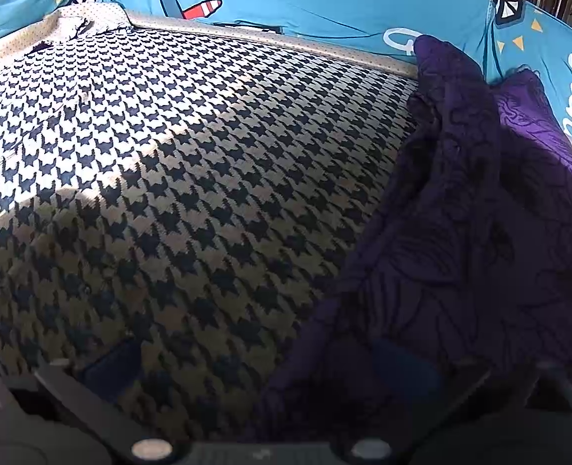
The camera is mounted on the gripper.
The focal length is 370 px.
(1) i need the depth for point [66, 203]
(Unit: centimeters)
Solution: 21.1 centimeters
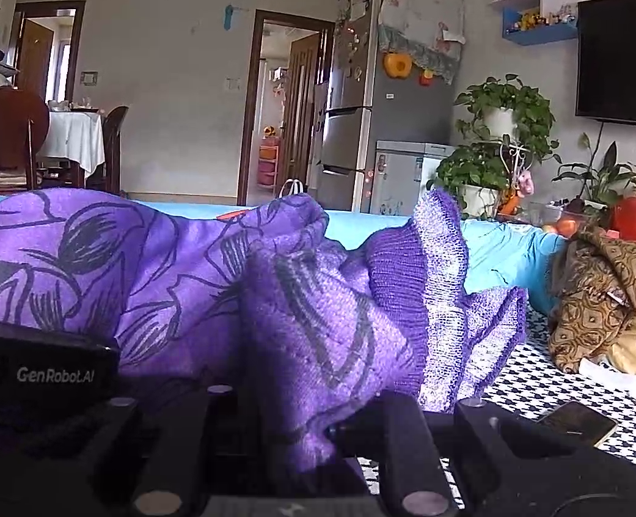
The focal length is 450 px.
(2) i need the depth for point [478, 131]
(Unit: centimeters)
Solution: 187.0 centimeters
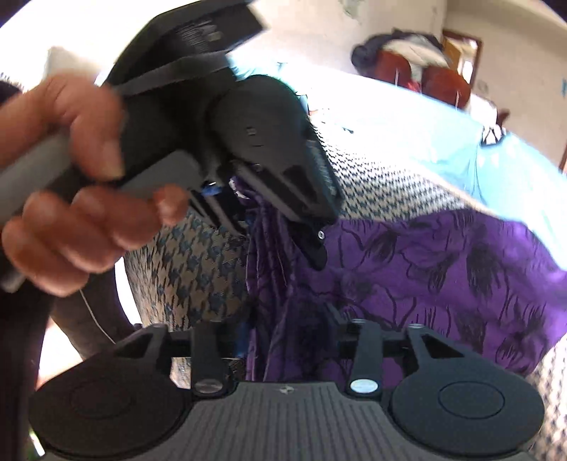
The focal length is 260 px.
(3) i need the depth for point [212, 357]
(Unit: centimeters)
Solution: 6.9 centimeters
